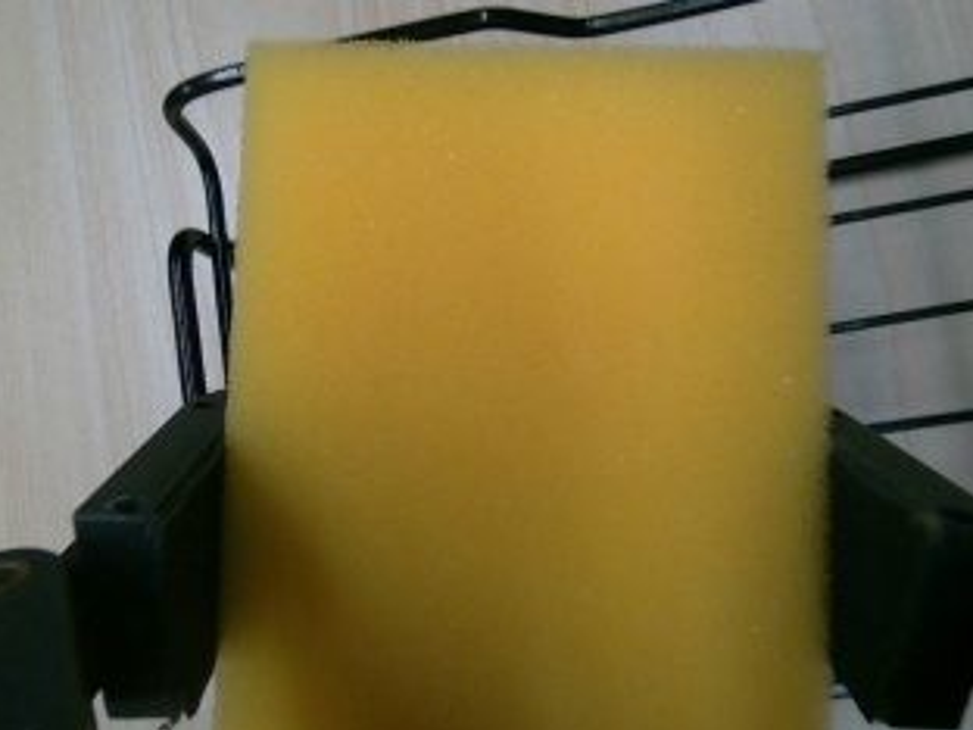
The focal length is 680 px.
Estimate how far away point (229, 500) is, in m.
0.074
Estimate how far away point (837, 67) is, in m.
0.145
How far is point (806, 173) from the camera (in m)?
0.071
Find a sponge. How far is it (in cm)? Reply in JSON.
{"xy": [525, 313], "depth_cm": 7.1}
